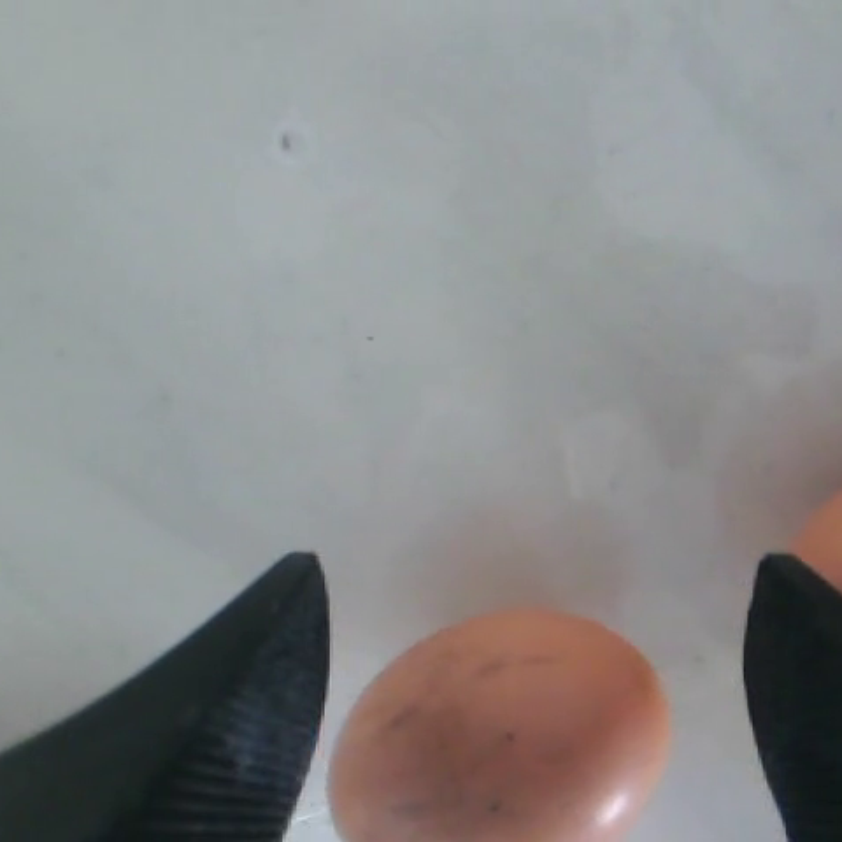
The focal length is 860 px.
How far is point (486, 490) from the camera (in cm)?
15.8
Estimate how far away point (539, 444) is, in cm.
15.6
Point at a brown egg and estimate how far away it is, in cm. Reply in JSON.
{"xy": [520, 727], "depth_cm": 12.5}
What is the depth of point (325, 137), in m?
0.14
